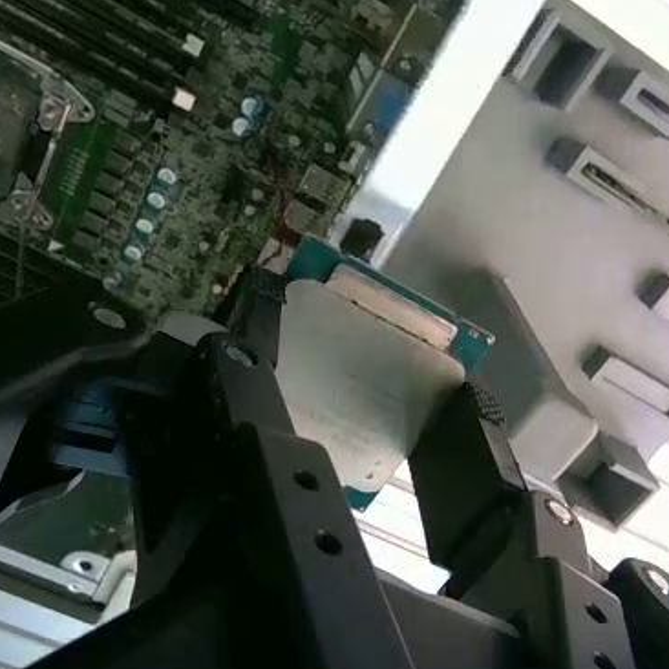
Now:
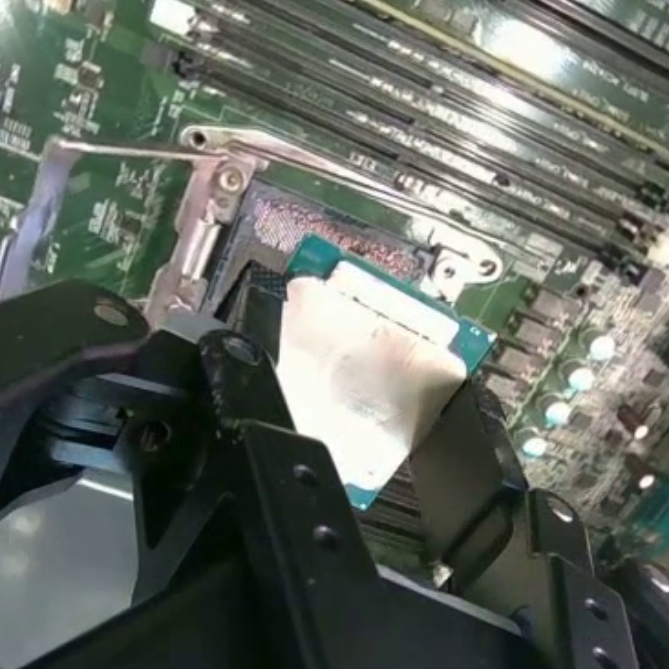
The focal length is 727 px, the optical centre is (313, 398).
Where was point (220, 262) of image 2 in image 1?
out of view
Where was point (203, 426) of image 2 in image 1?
on the gripper
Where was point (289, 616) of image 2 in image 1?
on the gripper
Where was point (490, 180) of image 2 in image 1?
[75, 45]
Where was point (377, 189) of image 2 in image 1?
out of view
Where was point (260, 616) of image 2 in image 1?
on the gripper
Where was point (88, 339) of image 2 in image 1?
on the gripper
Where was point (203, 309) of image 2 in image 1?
out of view
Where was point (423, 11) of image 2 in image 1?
out of view
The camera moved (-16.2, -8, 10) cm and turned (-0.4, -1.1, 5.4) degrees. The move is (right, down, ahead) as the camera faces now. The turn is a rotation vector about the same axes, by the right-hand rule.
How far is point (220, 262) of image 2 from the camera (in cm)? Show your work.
In image 1: out of view, so can't triangulate
Depth by eye ≈ 21.7 cm
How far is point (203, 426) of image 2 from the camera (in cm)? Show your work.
In image 1: it moves with the camera, so can't triangulate
Depth by eye ≈ 10.3 cm
